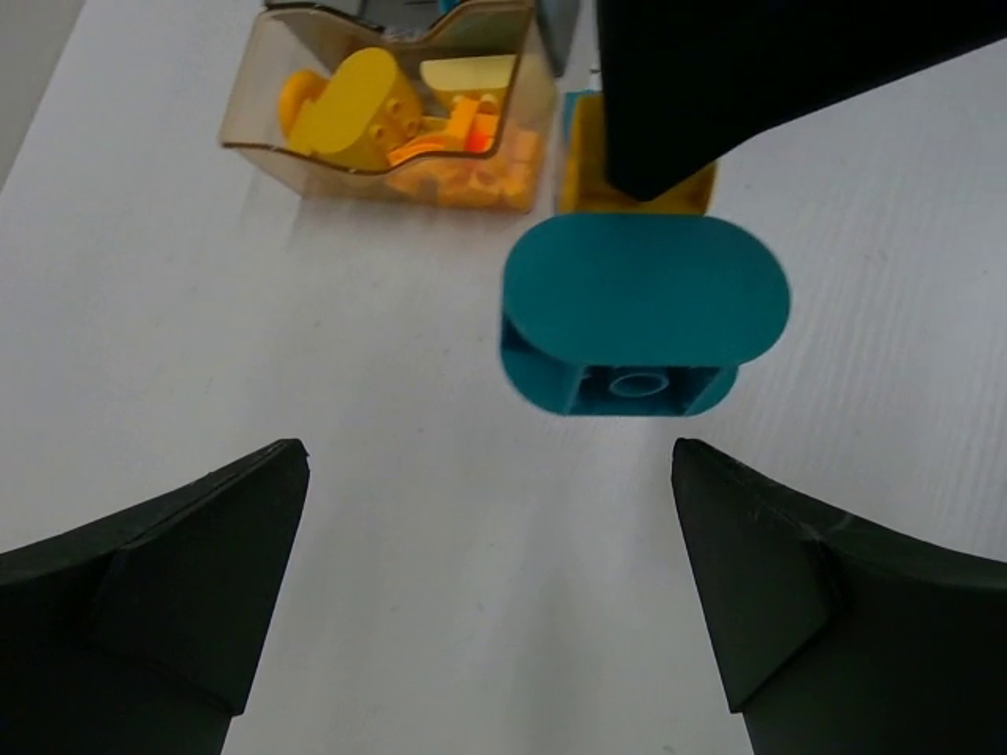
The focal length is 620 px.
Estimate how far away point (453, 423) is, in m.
0.315
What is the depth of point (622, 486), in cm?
28.2
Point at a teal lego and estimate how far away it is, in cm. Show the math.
Position in the image: (638, 313)
Opposite edges: (503, 313), (787, 317)
Size in pixels = √((787 − 503)² + (317 − 313)²) = 284 px
Physical size ≈ 5.8 cm
Distance from the camera = focal length × physical size ÷ size in pixels = 620 × 5.8 ÷ 284 = 12.7 cm
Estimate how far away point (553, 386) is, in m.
0.140
